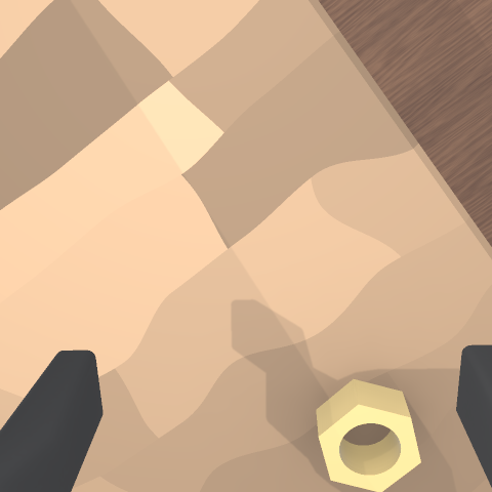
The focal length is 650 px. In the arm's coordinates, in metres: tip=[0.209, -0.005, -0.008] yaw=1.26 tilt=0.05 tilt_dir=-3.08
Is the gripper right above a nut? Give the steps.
Nut: pixel (373, 457)
Going straight down, the gripper lands at: (279, 269)
Error right in the picture ≈ 0.027 m
Error up in the picture ≈ -0.057 m
Picture right, in the arm's axes = (cos(yaw), sin(yaw)) = (cos(1.26), sin(1.26)) = (0.306, 0.952)
Picture up, in the arm's axes = (-sin(yaw), cos(yaw)) = (-0.952, 0.306)
Move = error right × picture right + error up × picture up = 0.027 × (0.306, 0.952) + (-0.057) × (-0.952, 0.306) = (0.063, 0.008) m
New position = tip + move = (0.209, -0.005) + (0.063, 0.008) = (0.272, 0.003) m
Length of the move = √(0.063² + 0.008²) = 0.064 m
Lined up (within 0.02 m)? 0.064 ≥ 0.02, so no
